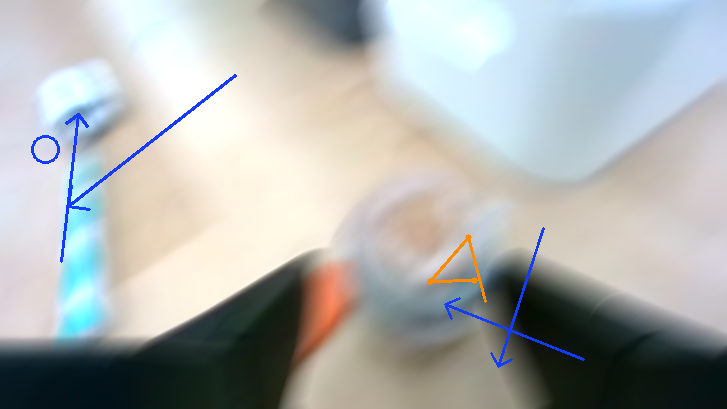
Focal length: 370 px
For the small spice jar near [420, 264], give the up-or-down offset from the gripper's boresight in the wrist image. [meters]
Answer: 0.016 meters up
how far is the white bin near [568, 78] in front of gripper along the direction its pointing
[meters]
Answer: 0.015 meters
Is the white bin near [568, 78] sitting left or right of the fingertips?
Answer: Right
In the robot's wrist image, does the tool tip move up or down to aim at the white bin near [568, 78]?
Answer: Up
